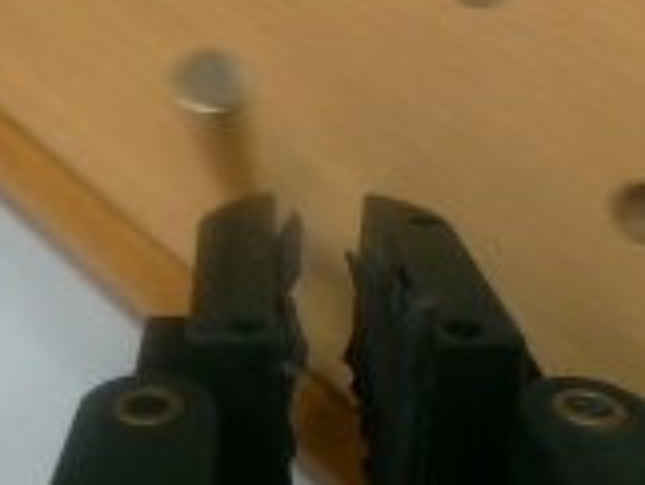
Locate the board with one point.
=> x=626, y=70
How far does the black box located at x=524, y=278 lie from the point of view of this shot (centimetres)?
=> can't see any black box
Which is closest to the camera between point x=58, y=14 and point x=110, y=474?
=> point x=110, y=474
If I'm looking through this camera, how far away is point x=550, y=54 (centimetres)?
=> 14.9
